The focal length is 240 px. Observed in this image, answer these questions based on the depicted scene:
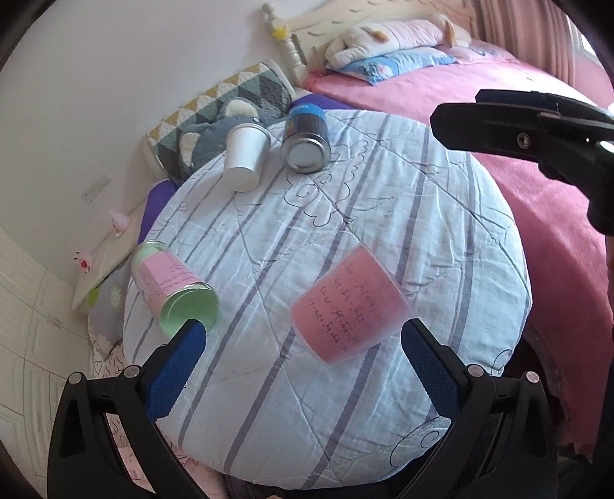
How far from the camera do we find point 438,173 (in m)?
0.226

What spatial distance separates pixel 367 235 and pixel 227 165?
0.699 feet

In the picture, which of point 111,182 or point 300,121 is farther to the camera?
point 111,182

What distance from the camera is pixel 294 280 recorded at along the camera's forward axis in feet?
0.732

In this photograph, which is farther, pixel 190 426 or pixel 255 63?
pixel 255 63

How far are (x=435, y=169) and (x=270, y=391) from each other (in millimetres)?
286

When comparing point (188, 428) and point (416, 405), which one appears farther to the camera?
point (188, 428)

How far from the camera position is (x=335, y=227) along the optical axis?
240 mm

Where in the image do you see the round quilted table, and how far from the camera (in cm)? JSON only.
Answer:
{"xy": [441, 214], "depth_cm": 19.8}

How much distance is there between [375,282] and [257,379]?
0.129m

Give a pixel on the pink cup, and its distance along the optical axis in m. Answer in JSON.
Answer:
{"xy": [347, 306], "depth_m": 0.135}

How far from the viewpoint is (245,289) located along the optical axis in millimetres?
237

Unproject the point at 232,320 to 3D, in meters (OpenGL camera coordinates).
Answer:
(-0.069, -0.067, -0.221)

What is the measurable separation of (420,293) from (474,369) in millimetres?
114

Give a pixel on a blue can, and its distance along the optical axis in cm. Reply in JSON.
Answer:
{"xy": [307, 142], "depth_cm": 26.6}

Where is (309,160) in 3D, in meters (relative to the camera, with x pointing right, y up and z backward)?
(0.010, 0.119, -0.288)

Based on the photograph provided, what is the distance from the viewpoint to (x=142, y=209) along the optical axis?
43.55 inches

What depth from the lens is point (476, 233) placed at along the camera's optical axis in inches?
6.81

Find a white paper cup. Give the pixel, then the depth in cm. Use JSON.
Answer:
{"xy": [246, 157], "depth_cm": 30.7}

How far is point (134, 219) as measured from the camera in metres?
1.095

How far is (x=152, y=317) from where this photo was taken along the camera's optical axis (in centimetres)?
26.1
